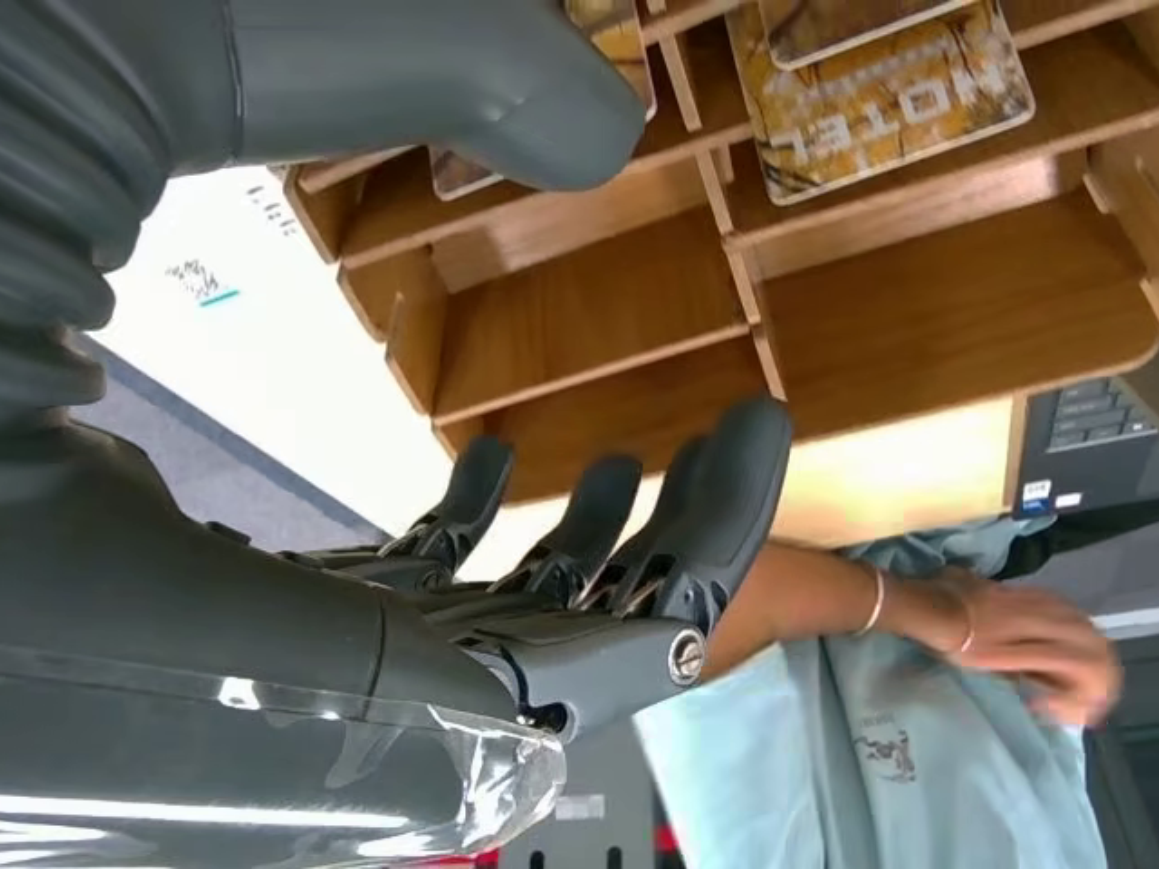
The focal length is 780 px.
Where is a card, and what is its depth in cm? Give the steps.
Position in the image: (924, 91)
Endpoints: (748, 110), (1011, 42)
Size in pixels = sqrt((1011 - 748)^2 + (110 - 42)^2) = 272 px
Real size ≈ 5.5 cm
Depth = focal length * real size / size in pixels = 780 * 5.5 / 272 = 15.8 cm
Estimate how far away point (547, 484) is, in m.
0.239
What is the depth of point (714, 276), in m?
0.222
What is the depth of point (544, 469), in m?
0.242
